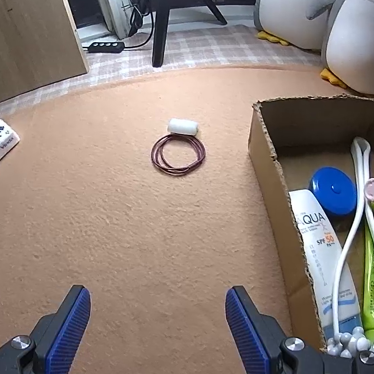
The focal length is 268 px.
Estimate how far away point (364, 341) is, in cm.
10.2
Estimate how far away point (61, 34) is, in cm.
31.1
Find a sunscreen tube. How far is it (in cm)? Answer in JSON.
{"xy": [327, 263], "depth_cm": 16.5}
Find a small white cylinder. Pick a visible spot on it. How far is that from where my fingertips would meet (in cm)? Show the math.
Where the fingertips would meet: pixel (158, 294), depth ≈ 12.9 cm
Small white cylinder: pixel (184, 126), depth ≈ 26.9 cm
Forward = object depth - fingertip depth = 26.9 - 12.9 = 14.0 cm
Right of the fingertips ≈ 2.8 cm
Down from the fingertips ≈ -13.6 cm
Distance = sqrt(forward^2 + right^2 + down^2) = sqrt(14.0^2 + 2.8^2 + (-13.6)^2) = 19.7 cm
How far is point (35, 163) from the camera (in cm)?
30.1
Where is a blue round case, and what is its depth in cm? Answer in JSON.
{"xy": [331, 192], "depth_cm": 20.0}
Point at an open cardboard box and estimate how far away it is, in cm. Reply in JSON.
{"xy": [267, 163], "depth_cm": 19.3}
